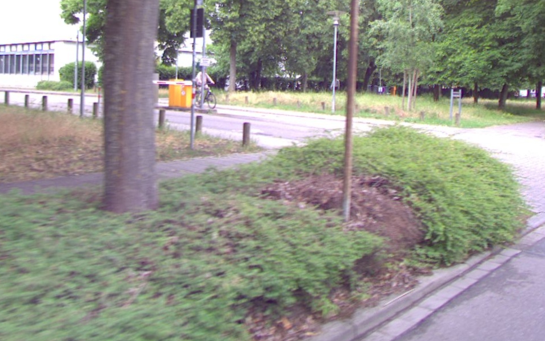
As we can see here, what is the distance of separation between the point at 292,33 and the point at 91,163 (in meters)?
28.5

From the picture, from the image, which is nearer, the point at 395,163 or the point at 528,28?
the point at 395,163

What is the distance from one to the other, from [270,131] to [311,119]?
5.20 m

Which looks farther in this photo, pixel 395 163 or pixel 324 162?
pixel 324 162

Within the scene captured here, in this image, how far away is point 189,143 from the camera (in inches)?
437

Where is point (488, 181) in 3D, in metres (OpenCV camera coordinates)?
(2.24, 0.08, 6.26)

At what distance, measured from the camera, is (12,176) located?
286 inches

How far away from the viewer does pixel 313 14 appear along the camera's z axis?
35.9 meters

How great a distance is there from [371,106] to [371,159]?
19.8 meters

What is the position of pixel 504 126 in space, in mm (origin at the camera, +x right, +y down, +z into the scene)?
(8934, -1724, 22992)

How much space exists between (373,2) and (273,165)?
120ft

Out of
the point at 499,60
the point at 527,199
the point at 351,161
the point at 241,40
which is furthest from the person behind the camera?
the point at 241,40

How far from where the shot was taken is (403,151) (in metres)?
6.29

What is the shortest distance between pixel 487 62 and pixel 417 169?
26585 mm

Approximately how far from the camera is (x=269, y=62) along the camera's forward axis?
1824 inches

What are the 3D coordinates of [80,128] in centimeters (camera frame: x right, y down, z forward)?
(-390, -80, 1119)

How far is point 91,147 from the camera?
384 inches

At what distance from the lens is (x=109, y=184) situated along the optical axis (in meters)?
7.19

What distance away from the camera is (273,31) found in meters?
31.3

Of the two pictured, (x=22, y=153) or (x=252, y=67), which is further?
(x=252, y=67)

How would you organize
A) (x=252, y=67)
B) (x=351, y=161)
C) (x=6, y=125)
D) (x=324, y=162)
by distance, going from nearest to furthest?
(x=351, y=161) < (x=324, y=162) < (x=6, y=125) < (x=252, y=67)

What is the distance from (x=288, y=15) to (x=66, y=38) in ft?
72.1

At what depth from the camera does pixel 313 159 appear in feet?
21.2
